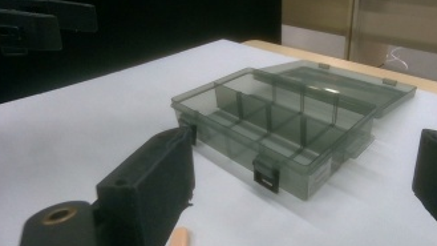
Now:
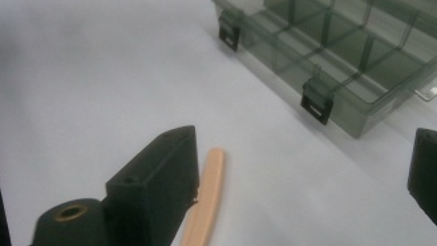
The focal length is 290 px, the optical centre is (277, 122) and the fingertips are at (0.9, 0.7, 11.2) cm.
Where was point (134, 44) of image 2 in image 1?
[101, 152]
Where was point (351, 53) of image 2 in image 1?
[292, 133]
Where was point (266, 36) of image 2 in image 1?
[220, 128]
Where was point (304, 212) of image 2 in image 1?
out of view
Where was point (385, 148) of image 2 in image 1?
[332, 204]
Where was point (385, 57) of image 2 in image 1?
[322, 133]
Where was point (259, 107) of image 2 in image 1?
[218, 188]
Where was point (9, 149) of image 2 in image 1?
out of view
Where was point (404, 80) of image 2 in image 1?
[332, 145]
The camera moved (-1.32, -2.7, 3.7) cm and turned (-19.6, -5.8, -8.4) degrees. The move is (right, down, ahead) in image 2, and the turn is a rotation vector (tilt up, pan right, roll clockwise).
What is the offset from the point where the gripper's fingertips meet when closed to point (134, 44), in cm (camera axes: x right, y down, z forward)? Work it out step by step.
Same point in image 1: (101, 152)
Lens distortion: small
With the camera's turn undone = (101, 152) rotated by (19.6, 5.8, 8.4) degrees = (138, 29)
Shift in y = 29 - 44 = -15 px
Pixels from centre = 29 - 122 = -93 px
Depth = (focal length · move down - pixels from centre · move ahead) / shift = (290 · (-2.7) - (-93) · 3.7) / (-15) = (-783 - (-344.1)) / (-15) = -438.9 / (-15) = 29.3 cm
Right of the camera = (x - centre x) · depth / focal length = (134 - 277) · 29.3 / 290 = -14.4 cm
Down from the camera = (y - centre y) · depth / focal length = (44 - 122) · 29.3 / 290 = -7.9 cm
Offset = (right, down, depth) - fingertips = (-14.4, -7.9, 29.3) - (0.9, 0.7, 11.2) = (-15.3, -8.6, 18.1) cm
Between the fingers? no
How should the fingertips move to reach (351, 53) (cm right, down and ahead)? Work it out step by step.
Same point in image 1: (292, 133)
Lens distortion: small
With the camera's turn undone = (292, 133) rotated by (19.6, 5.8, 8.4) degrees = (329, 35)
Shift in x = 329 - 351 = -22 px
Pixels from centre = 329 - 277 = 52 px
Depth = (focal length · move right - pixels from centre · move ahead) / shift = (290 · (-1.32) - 52 · 3.7) / (-22) = (-382.8 - 192.4) / (-22) = -575.2 / (-22) = 26.1 cm
Right of the camera = (x - centre x) · depth / focal length = (351 - 277) · 26.1 / 290 = 6.7 cm
Down from the camera = (y - centre y) · depth / focal length = (53 - 122) · 26.1 / 290 = -6.2 cm
Offset = (right, down, depth) - fingertips = (6.7, -6.2, 26.1) - (0.9, 0.7, 11.2) = (5.8, -6.9, 14.9) cm
Between the fingers? no
